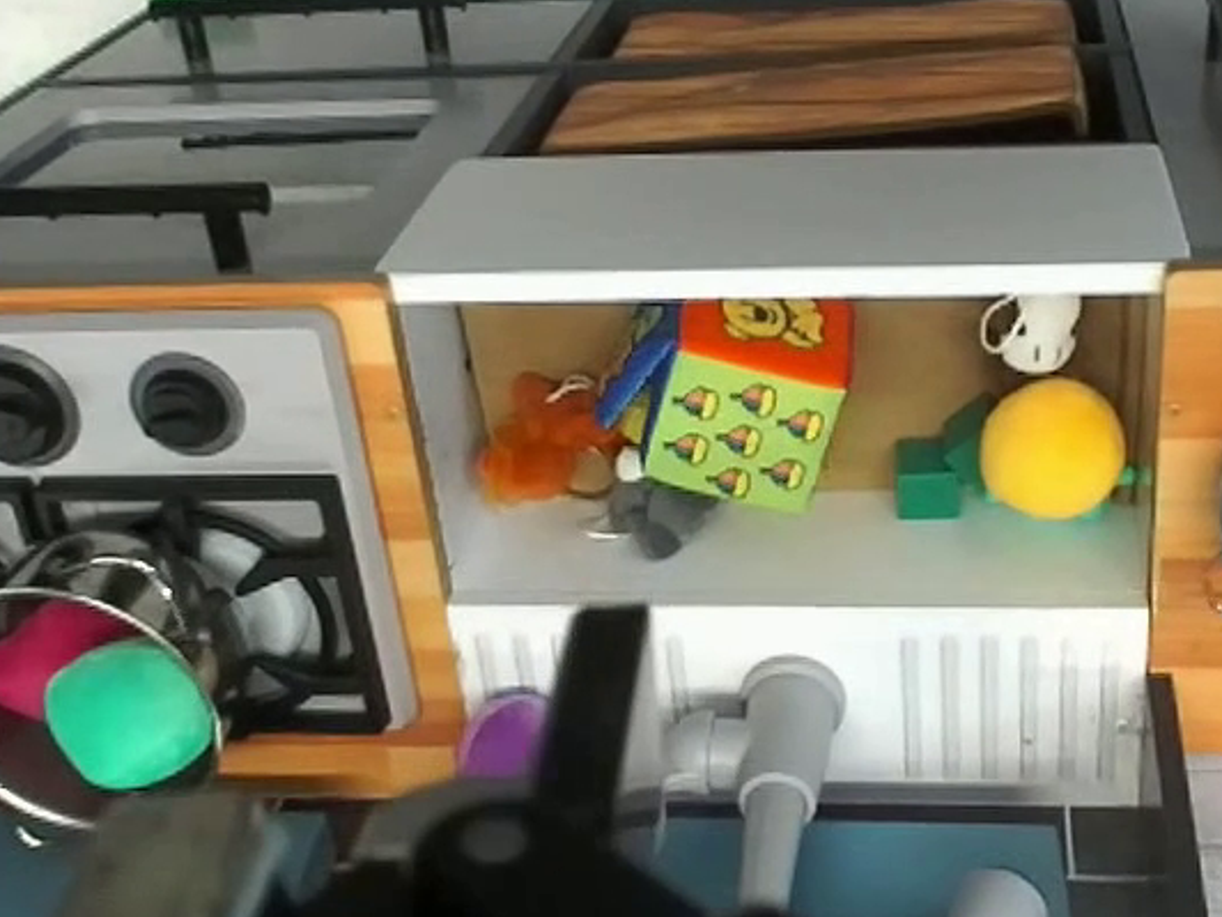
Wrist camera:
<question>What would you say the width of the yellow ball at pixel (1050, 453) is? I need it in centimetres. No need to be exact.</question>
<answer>7</answer>
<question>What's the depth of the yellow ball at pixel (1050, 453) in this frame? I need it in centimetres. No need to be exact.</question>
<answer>79</answer>
